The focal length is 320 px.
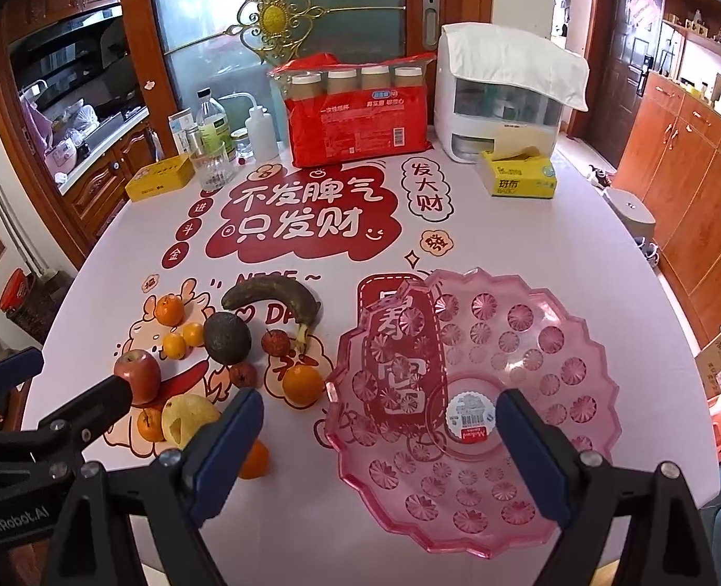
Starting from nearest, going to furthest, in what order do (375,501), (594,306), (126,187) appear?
(375,501)
(594,306)
(126,187)

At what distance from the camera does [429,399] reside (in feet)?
1.013

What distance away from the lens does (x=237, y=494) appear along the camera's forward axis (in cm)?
25.7

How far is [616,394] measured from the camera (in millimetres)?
216

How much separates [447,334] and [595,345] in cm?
16.1

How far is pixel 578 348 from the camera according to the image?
0.876ft

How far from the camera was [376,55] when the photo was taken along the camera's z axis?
0.588 metres

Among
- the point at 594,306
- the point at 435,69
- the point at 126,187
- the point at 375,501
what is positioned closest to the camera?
the point at 375,501

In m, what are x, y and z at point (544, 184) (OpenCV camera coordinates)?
(0.330, -0.202, 0.486)

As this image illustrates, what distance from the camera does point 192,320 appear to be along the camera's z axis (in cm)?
39.7

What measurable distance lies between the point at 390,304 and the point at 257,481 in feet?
0.740

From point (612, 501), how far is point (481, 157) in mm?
611

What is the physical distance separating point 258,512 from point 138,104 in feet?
7.811

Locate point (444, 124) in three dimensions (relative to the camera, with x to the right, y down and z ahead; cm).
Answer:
(16.4, -33.9, 55.7)

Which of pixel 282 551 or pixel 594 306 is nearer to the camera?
pixel 282 551

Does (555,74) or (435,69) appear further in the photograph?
(435,69)

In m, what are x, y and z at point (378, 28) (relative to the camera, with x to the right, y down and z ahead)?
(0.029, -0.598, 0.536)

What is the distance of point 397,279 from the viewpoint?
16.35 inches

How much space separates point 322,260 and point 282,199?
0.187 meters

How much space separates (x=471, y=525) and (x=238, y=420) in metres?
0.209

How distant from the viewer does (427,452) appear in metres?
0.273

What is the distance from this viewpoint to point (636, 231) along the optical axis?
3.270ft

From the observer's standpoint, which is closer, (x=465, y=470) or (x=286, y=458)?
(x=465, y=470)
